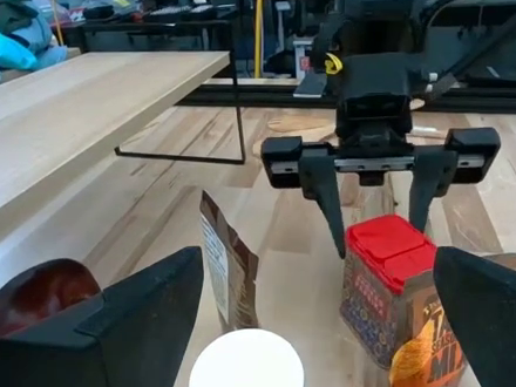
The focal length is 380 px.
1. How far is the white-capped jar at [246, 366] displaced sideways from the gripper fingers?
The side-to-side move that centers the gripper on the white-capped jar at [246, 366] is 0.8 in left.
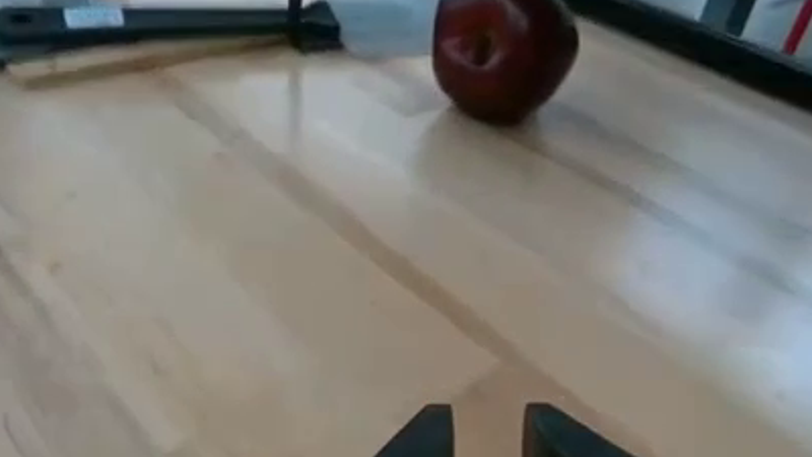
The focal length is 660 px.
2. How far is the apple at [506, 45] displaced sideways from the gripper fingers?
The side-to-side move that centers the gripper on the apple at [506, 45] is 0.9 in right.
